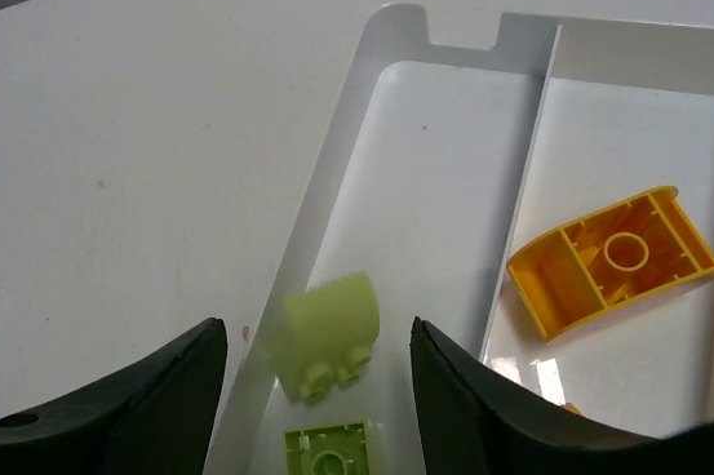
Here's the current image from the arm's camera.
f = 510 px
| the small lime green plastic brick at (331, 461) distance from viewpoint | 180 mm. |
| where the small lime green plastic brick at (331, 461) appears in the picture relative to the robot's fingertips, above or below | Below. |
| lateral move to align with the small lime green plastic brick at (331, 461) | 4 mm to the right. |
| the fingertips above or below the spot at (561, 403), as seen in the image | Above. |
